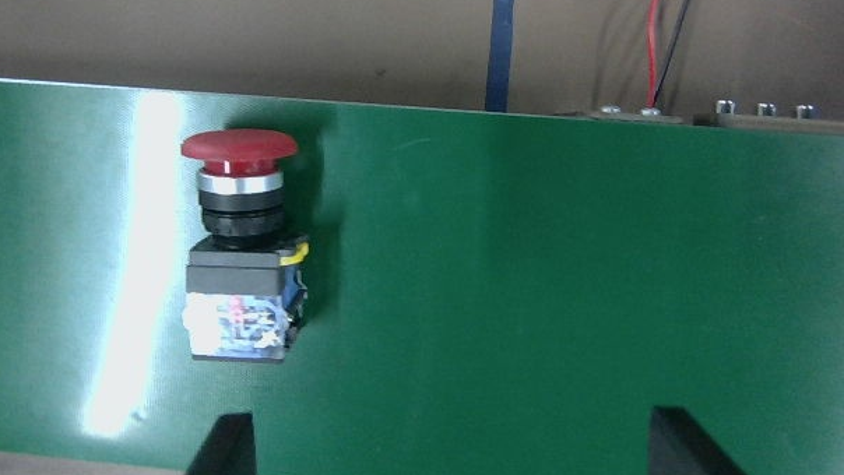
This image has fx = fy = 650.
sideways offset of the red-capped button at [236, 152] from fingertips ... Left 0.068 m.
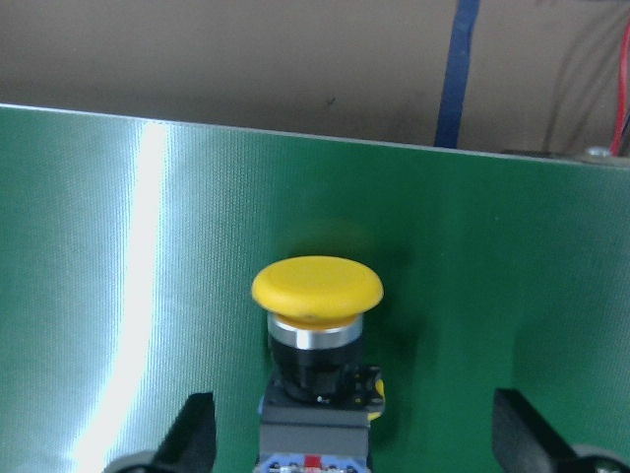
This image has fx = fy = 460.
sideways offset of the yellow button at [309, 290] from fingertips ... Left 0.014 m.
